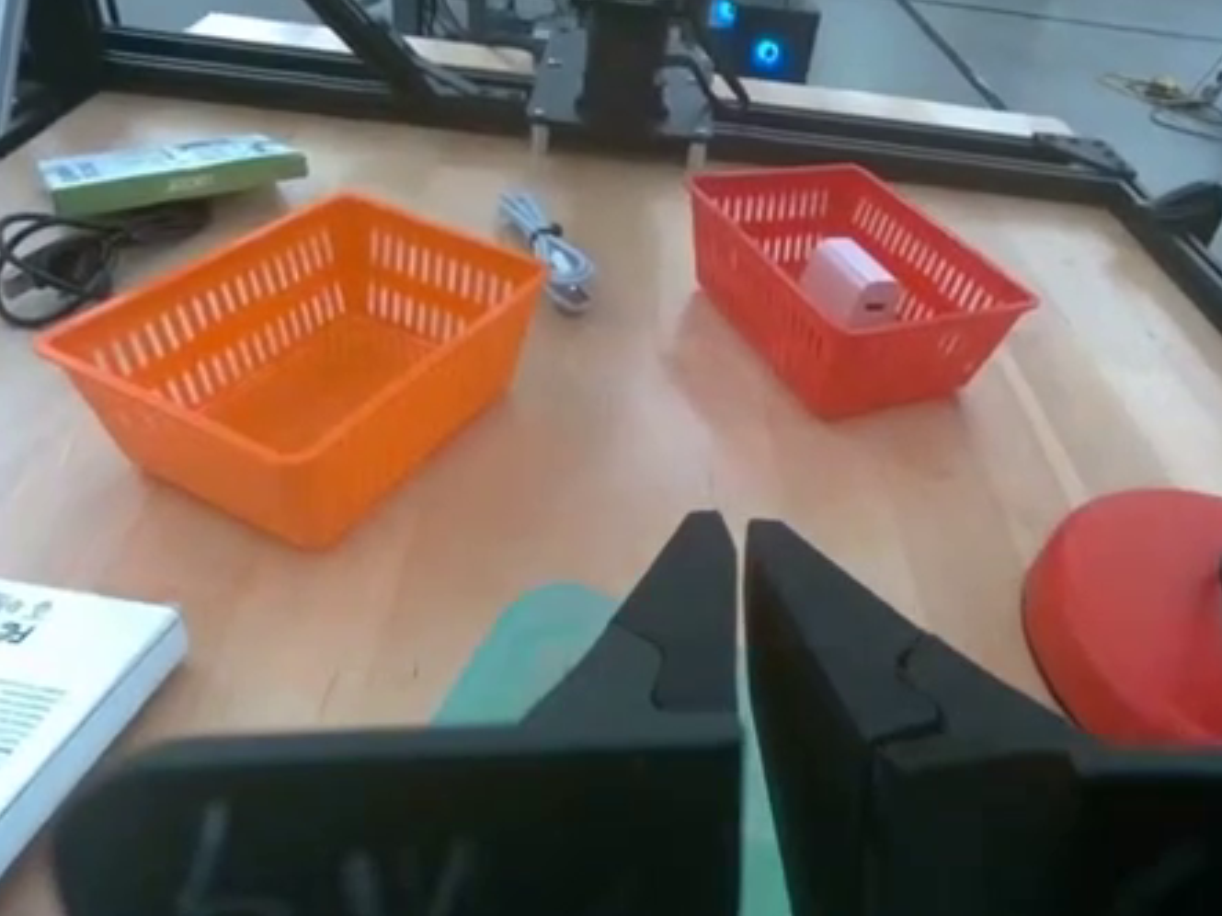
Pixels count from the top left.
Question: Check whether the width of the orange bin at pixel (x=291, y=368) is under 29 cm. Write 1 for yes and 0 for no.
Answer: 1

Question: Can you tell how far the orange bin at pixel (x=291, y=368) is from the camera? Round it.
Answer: It's 39 cm away.

